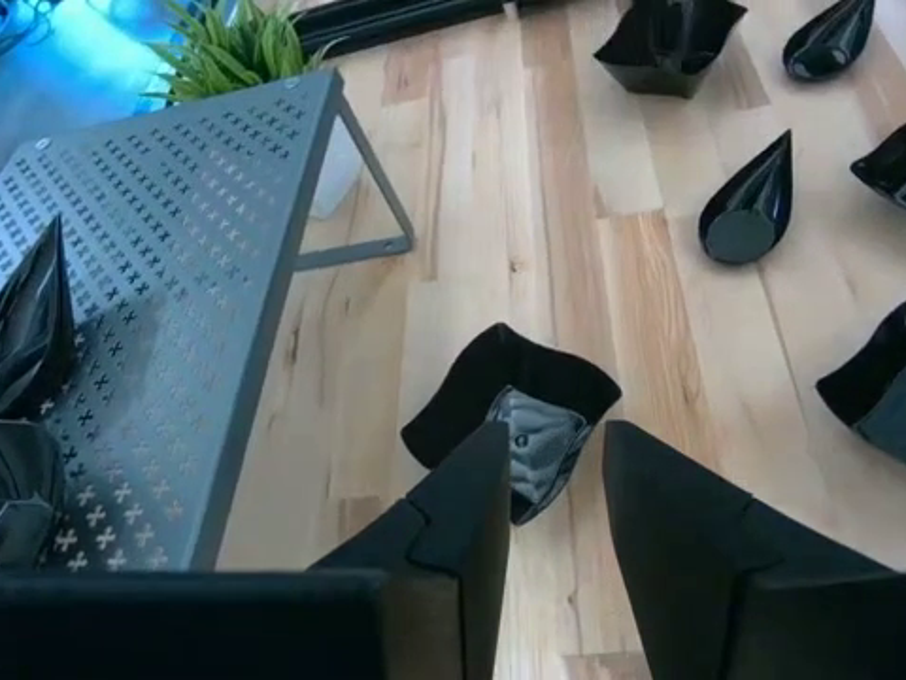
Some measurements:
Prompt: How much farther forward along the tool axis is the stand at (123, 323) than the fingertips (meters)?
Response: It's 0.149m.

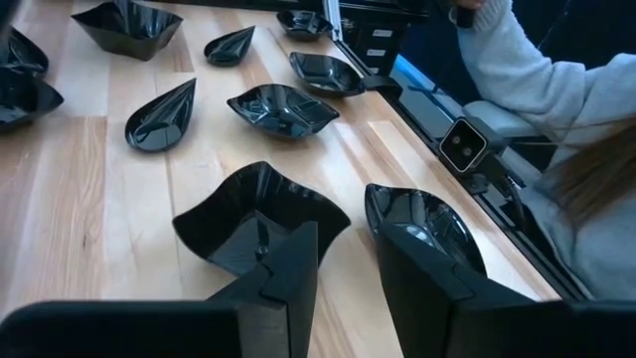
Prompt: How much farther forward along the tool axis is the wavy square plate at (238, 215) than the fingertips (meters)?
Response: It's 0.113m.

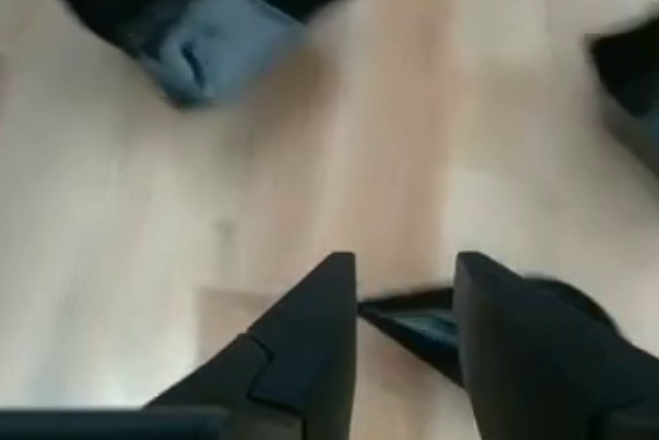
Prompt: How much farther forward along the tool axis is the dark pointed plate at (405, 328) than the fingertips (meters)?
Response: It's 0.077m.

